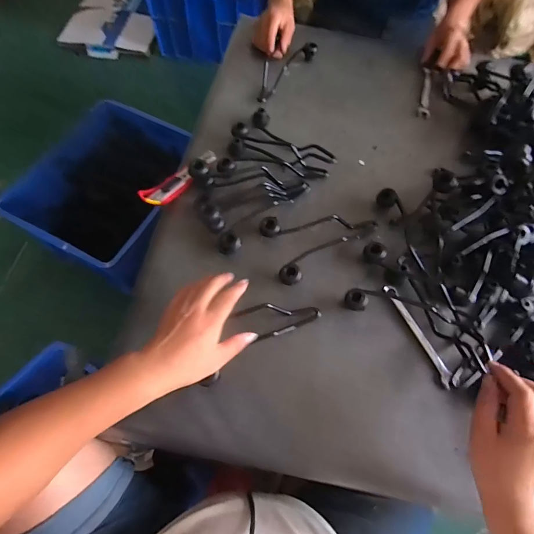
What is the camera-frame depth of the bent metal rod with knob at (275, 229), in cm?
55.6
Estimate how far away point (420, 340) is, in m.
0.494
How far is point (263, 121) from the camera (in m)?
0.613
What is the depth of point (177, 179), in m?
0.575
